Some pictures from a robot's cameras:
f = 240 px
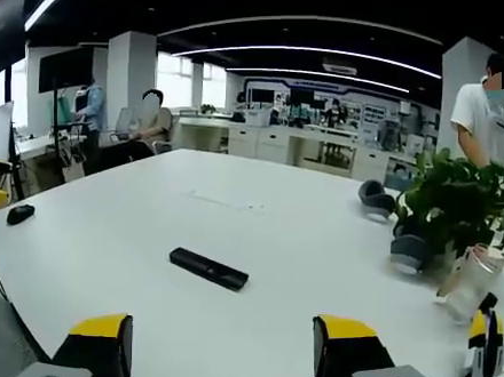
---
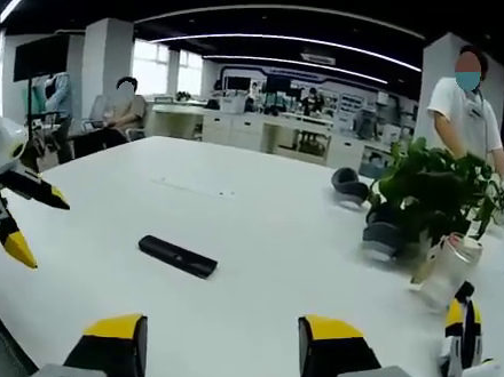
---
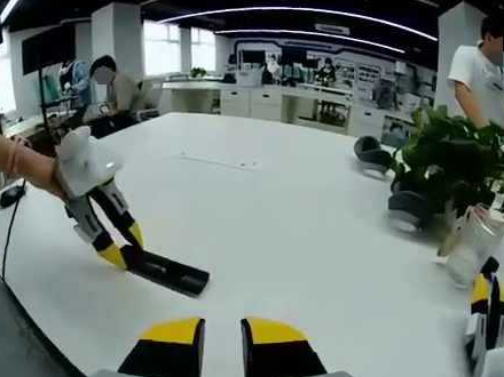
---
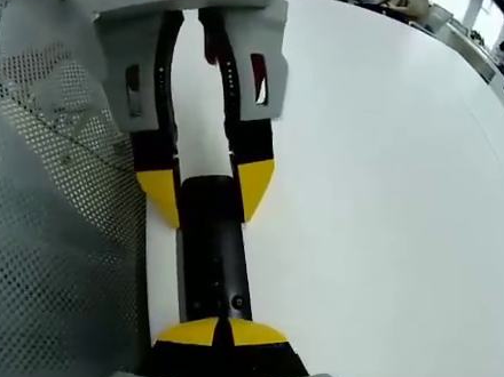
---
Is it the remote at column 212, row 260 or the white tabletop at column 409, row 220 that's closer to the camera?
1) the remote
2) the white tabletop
1)
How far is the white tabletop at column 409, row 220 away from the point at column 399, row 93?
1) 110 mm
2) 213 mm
2)
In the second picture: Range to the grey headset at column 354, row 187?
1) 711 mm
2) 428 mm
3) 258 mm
1)
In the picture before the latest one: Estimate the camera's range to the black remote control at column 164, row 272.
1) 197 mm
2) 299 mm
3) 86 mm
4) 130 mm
2)
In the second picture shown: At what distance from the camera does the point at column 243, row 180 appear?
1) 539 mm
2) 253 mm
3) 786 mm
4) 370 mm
3)
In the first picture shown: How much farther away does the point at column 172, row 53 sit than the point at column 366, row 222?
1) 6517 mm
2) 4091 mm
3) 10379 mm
2)
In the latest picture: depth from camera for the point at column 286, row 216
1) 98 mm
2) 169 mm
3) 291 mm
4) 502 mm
2)
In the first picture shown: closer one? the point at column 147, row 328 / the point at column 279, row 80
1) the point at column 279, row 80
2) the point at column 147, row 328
2)
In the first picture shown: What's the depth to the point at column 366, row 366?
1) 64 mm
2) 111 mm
1)
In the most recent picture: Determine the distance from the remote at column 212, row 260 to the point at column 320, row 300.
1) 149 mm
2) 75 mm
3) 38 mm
2)
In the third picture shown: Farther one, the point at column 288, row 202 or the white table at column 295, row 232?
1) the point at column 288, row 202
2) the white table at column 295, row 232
1)
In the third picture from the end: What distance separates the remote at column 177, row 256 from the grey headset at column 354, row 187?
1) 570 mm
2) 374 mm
1)
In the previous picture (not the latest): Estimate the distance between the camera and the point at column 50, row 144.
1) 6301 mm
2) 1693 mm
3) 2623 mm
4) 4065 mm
2)
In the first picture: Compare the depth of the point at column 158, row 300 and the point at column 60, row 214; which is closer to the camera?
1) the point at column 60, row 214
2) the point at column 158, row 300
2)
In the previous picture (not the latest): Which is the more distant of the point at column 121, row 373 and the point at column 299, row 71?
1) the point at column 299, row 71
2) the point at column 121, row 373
1)
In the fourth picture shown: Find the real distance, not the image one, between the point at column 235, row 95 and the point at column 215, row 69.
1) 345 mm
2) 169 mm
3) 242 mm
2)
